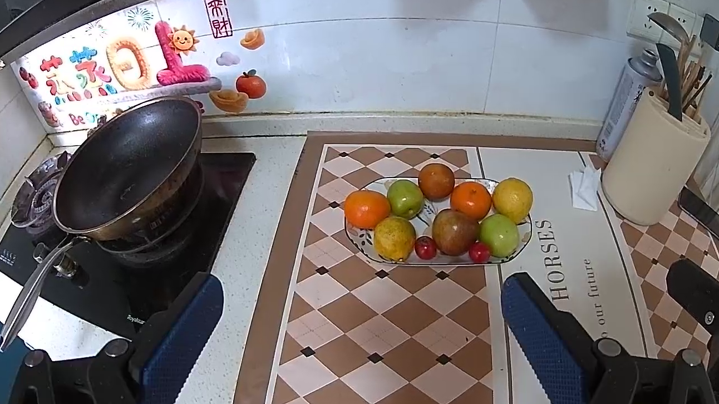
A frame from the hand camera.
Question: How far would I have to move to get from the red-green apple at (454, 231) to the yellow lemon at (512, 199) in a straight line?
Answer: 102 mm

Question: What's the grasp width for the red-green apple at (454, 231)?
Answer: 59 mm

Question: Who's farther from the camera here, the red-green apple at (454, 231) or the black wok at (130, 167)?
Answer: the black wok

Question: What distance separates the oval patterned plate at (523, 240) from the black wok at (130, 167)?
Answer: 679 mm

